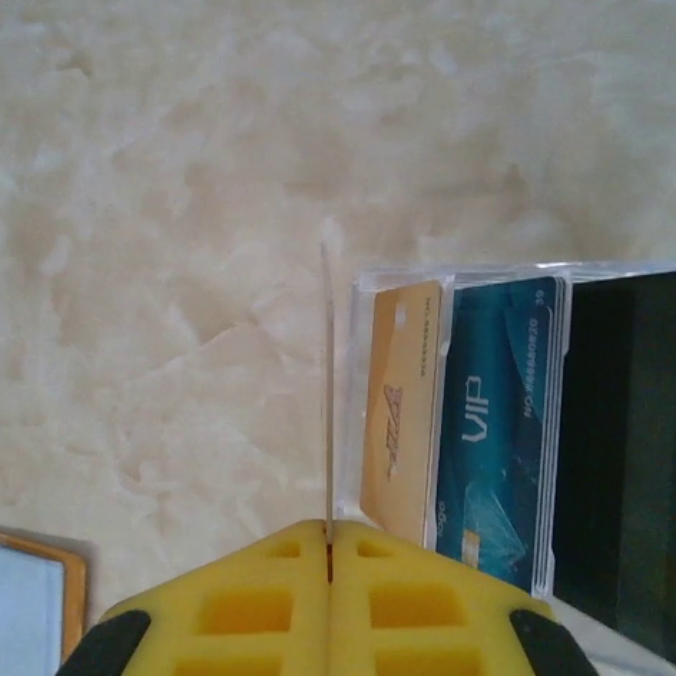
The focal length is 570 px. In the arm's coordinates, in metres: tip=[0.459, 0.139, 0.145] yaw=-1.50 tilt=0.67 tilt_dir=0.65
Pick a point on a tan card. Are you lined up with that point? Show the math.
Tan card: at (406, 404)
Going straight down, the gripper lands at: (435, 480)
Offset right in the picture ≈ -0.011 m
Offset up in the picture ≈ 0.023 m
Picture right, in the arm's axes = (cos(yaw), sin(yaw)) = (cos(-1.50), sin(-1.50)) = (0.071, -0.997)
Picture up, in the arm's axes = (-sin(yaw), cos(yaw)) = (0.997, 0.071)
Move = offset right * picture right + offset up * picture up = -0.011 * (0.071, -0.997) + 0.023 * (0.997, 0.071) = (0.022, 0.013) m
Goal = tip + move = (0.459, 0.139) + (0.022, 0.013) = (0.481, 0.152) m
Length of the move = sqrt(0.022^2 + 0.013^2) = 0.026 m
Lined up (within 0.02 m)? 0.026 >= 0.02, so no
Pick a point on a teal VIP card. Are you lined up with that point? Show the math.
Teal VIP card: at (494, 418)
Going straight down, the gripper lands at: (435, 480)
Offset right in the picture ≈ 0.017 m
Offset up in the picture ≈ 0.019 m
Picture right, in the arm's axes = (cos(yaw), sin(yaw)) = (cos(-1.50), sin(-1.50)) = (0.071, -0.997)
Picture up, in the arm's axes = (-sin(yaw), cos(yaw)) = (0.997, 0.071)
Move = offset right * picture right + offset up * picture up = 0.017 * (0.071, -0.997) + 0.019 * (0.997, 0.071) = (0.020, -0.016) m
Goal = tip + move = (0.459, 0.139) + (0.020, -0.016) = (0.479, 0.123) m
Length of the move = sqrt(0.020^2 + (-0.016)^2) = 0.026 m
Lined up (within 0.02 m)? 0.026 >= 0.02, so no
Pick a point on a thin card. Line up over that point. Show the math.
Thin card: at (328, 390)
Going straight down, the gripper lands at: (435, 480)
Offset right in the picture ≈ -0.052 m
Offset up in the picture ≈ 0.028 m
Picture right, in the arm's axes = (cos(yaw), sin(yaw)) = (cos(-1.50), sin(-1.50)) = (0.071, -0.997)
Picture up, in the arm's axes = (-sin(yaw), cos(yaw)) = (0.997, 0.071)
Move = offset right * picture right + offset up * picture up = -0.052 * (0.071, -0.997) + 0.028 * (0.997, 0.071) = (0.024, 0.054) m
Goal = tip + move = (0.459, 0.139) + (0.024, 0.054) = (0.483, 0.193) m
Length of the move = sqrt(0.024^2 + 0.054^2) = 0.059 m
Lined up already (within 0.02 m)? 0.059 >= 0.02, so no
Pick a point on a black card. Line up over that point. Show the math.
Black card: at (630, 447)
Going straight down, the gripper lands at: (435, 480)
Offset right in the picture ≈ 0.052 m
Offset up in the picture ≈ 0.012 m
Picture right, in the arm's axes = (cos(yaw), sin(yaw)) = (cos(-1.50), sin(-1.50)) = (0.071, -0.997)
Picture up, in the arm's axes = (-sin(yaw), cos(yaw)) = (0.997, 0.071)
Move = offset right * picture right + offset up * picture up = 0.052 * (0.071, -0.997) + 0.012 * (0.997, 0.071) = (0.016, -0.051) m
Goal = tip + move = (0.459, 0.139) + (0.016, -0.051) = (0.475, 0.088) m
Length of the move = sqrt(0.016^2 + (-0.051)^2) = 0.053 m
Lined up already (within 0.02 m)? 0.053 >= 0.02, so no
